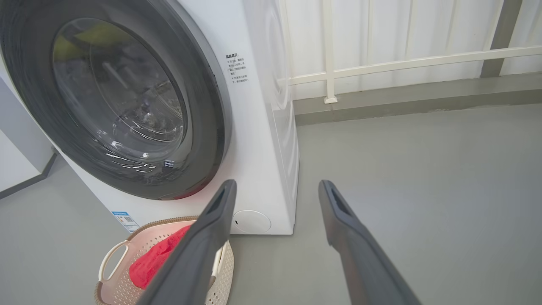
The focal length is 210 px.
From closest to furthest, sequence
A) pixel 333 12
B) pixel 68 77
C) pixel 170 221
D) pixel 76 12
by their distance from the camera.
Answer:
pixel 76 12, pixel 68 77, pixel 170 221, pixel 333 12

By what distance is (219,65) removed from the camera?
33.9 centimetres

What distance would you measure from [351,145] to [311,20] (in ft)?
1.990

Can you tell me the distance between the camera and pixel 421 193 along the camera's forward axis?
0.597 meters

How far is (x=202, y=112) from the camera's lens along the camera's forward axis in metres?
0.349

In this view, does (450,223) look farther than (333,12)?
No

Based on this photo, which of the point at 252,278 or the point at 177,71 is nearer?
the point at 177,71

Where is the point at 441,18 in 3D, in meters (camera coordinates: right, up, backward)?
(0.763, 0.593, -0.887)

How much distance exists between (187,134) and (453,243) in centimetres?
63.1

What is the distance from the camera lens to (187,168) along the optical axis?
1.406ft

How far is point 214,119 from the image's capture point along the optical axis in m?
0.346

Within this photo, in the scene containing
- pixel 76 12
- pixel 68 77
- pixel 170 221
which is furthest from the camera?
pixel 170 221

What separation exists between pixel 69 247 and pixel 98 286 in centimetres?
46.8

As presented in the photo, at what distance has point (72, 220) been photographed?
0.816 m

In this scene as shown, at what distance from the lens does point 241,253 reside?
0.555 metres

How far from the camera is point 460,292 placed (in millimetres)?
374

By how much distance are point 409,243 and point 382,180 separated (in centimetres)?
23.6

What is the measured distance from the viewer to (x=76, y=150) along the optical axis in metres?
0.467

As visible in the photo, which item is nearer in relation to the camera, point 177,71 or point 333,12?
point 177,71

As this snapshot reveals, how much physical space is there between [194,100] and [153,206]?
388 mm

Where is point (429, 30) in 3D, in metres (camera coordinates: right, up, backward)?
(0.731, 0.552, -0.922)

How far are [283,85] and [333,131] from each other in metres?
0.546

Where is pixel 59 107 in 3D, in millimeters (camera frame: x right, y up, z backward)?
(-464, 95, -435)
